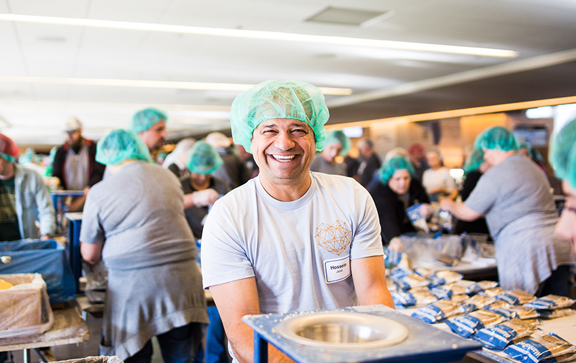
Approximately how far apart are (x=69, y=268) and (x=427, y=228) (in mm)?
2502

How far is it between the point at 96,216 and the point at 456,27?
4.87 m

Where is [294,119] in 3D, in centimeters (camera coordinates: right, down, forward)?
(2, -19, 141)

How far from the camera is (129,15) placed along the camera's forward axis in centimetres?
508

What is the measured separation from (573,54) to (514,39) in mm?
1365

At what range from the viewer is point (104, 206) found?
89.7 inches

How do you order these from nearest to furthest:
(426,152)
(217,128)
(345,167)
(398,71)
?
(345,167) < (398,71) < (426,152) < (217,128)

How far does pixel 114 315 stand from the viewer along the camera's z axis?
2.33m

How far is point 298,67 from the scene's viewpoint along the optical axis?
7898 mm

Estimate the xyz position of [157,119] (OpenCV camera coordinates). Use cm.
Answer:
(-87, -41, 311)

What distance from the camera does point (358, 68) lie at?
8055 millimetres

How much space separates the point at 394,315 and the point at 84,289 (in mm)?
2470

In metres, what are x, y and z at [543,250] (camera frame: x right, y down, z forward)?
(1.61, 0.43, 2.95)

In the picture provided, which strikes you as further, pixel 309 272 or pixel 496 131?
pixel 496 131

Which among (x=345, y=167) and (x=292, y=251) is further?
(x=345, y=167)

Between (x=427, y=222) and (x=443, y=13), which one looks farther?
(x=443, y=13)

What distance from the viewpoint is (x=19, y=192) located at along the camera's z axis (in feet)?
10.2

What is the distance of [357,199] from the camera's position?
4.85 feet

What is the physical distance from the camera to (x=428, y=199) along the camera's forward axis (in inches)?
158

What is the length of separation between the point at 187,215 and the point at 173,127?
613 inches

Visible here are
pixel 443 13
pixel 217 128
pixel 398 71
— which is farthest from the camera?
pixel 217 128

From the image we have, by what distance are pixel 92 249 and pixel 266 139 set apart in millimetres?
1444

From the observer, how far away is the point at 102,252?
2.44m
